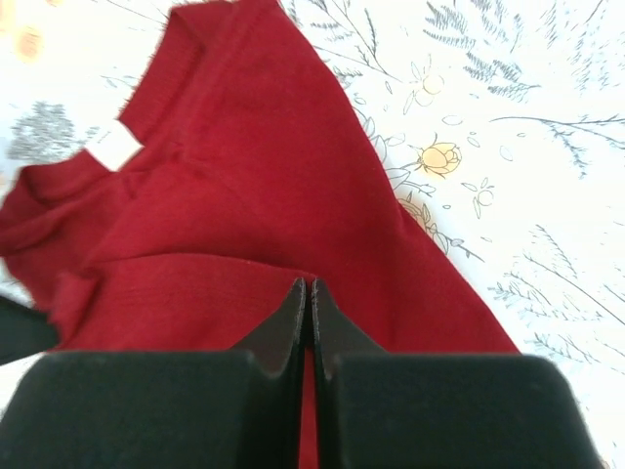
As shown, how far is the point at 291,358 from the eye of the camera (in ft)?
0.25

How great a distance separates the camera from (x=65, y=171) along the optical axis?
251 millimetres

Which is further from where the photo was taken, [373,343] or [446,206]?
[446,206]

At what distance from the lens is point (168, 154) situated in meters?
0.21

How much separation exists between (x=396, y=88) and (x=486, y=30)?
0.163 ft

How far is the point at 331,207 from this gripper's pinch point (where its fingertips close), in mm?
54

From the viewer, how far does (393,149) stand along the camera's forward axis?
0.20 metres

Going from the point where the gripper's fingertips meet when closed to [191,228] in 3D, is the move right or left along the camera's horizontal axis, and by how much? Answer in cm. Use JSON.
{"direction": "left", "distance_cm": 6.2}

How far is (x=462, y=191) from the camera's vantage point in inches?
7.53

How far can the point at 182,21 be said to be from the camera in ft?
0.71

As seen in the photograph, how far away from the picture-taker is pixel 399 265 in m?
0.18

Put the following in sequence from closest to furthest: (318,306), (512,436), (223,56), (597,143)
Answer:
(512,436), (318,306), (597,143), (223,56)

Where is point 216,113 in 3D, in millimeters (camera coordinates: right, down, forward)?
(-51, -65, 200)

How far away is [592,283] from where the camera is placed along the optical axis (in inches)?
6.98

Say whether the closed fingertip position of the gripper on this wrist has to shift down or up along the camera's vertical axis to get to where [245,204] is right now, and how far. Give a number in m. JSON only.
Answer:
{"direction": "up", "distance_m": 0.036}

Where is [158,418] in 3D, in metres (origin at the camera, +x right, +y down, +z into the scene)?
(-0.012, 0.015, 0.031)

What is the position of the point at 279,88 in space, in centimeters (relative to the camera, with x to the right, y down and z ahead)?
(-1.7, -7.7, 19.7)

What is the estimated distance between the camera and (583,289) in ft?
0.58

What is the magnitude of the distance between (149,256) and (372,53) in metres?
0.16

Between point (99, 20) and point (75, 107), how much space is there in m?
0.06

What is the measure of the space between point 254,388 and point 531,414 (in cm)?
2.6

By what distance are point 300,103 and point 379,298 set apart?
106 millimetres

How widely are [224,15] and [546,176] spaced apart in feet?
0.61

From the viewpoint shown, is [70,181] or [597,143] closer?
[597,143]

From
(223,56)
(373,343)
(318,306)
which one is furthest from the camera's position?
(223,56)

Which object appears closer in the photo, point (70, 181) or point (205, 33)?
point (205, 33)

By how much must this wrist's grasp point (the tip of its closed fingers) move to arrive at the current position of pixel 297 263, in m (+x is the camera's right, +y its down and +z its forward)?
(-0.006, -0.007, 0.043)
